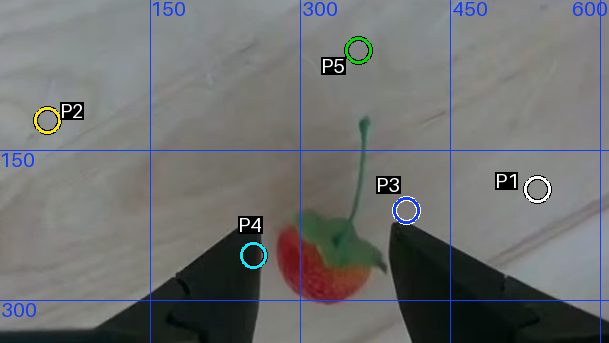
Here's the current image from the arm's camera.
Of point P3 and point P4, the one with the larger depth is point P3.
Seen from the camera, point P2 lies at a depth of 11.6 cm.
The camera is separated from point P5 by 11.8 cm.
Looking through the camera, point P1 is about 13.0 cm away.
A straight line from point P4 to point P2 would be 7.4 cm long.
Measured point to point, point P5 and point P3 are 4.9 cm apart.
